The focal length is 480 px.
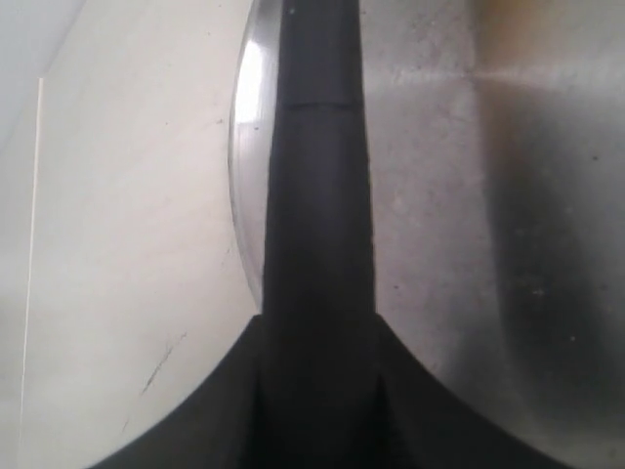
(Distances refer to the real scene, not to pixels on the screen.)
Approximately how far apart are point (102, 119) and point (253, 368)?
365 millimetres

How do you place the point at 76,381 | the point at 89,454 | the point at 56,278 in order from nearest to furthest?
the point at 89,454
the point at 76,381
the point at 56,278

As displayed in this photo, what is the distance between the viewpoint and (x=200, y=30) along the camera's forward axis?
0.27 m

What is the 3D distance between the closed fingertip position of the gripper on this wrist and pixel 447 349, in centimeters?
3.4

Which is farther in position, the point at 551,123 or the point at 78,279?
the point at 78,279

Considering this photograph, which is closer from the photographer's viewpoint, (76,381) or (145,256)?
(145,256)

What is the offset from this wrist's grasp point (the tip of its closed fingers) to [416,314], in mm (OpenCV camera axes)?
(28, -7, 13)

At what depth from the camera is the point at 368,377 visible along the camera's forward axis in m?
0.08

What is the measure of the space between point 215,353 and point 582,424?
164 millimetres

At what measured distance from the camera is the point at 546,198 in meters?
0.11

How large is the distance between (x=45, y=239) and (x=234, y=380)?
20.08 inches

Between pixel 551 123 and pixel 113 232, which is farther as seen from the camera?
pixel 113 232

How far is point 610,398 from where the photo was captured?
92mm

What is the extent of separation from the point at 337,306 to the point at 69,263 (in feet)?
1.37

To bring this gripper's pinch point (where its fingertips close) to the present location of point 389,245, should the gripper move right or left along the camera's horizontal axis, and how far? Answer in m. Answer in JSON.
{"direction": "right", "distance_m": 0.022}

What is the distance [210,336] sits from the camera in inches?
9.05

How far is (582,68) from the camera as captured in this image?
0.10m

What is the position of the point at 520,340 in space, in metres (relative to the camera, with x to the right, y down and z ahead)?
(0.047, 0.028, 0.110)

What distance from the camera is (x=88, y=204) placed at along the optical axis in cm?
40.8

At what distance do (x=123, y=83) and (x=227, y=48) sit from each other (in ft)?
0.52

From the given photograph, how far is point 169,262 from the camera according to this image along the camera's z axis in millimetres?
273

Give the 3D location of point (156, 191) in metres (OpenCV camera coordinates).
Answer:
(-0.094, -0.014, 0.296)

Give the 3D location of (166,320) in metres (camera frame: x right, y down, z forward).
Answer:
(-0.080, 0.058, 0.268)

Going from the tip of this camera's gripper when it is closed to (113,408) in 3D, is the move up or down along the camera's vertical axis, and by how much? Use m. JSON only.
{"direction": "down", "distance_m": 0.093}

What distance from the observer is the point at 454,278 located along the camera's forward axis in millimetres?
125

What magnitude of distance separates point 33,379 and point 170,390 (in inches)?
12.91

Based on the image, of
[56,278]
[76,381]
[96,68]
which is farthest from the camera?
[56,278]
